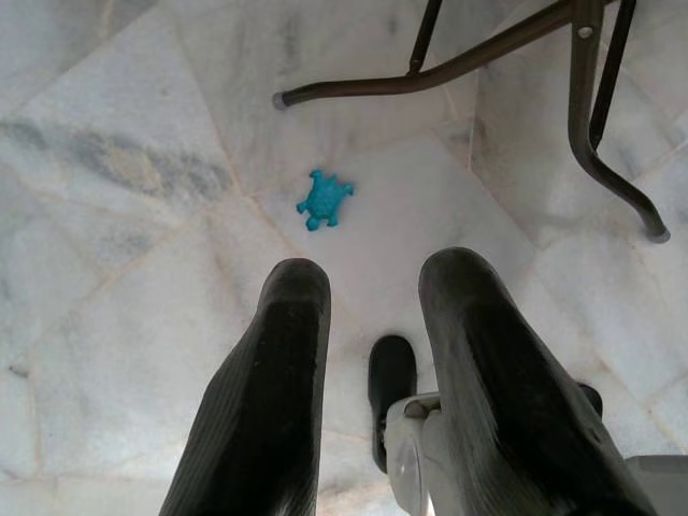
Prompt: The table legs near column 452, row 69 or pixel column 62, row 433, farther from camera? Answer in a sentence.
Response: Between the table legs near column 452, row 69 and pixel column 62, row 433, the greater distance from the camera belongs to pixel column 62, row 433.

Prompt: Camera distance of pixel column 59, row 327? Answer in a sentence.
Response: The camera is separated from pixel column 59, row 327 by 25.6in.

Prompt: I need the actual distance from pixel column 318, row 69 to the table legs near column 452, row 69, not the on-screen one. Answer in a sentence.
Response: The segment joining pixel column 318, row 69 and the table legs near column 452, row 69 has a length of 11.1in.

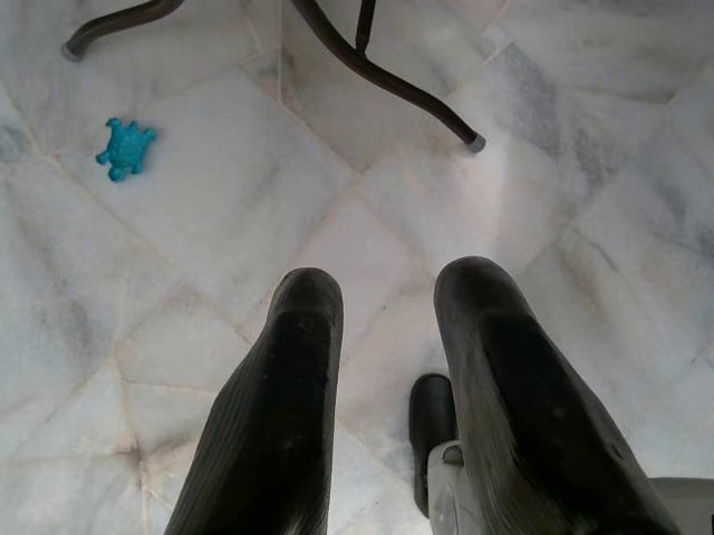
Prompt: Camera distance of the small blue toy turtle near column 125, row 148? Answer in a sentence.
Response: The camera is separated from the small blue toy turtle near column 125, row 148 by 26.0in.

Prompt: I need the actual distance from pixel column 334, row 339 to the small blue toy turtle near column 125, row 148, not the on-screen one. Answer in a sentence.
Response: The segment joining pixel column 334, row 339 and the small blue toy turtle near column 125, row 148 has a length of 27.3in.

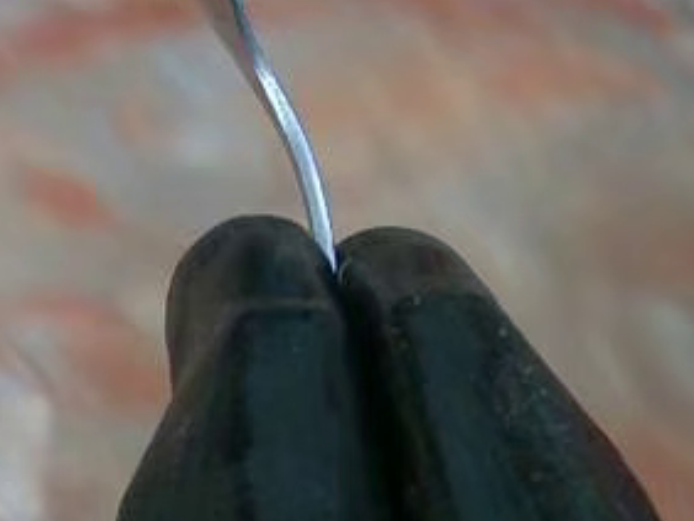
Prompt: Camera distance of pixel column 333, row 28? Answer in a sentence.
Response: The camera is separated from pixel column 333, row 28 by 13.9in.

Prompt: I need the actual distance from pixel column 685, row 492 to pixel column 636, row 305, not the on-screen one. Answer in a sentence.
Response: The segment joining pixel column 685, row 492 and pixel column 636, row 305 has a length of 2.4in.

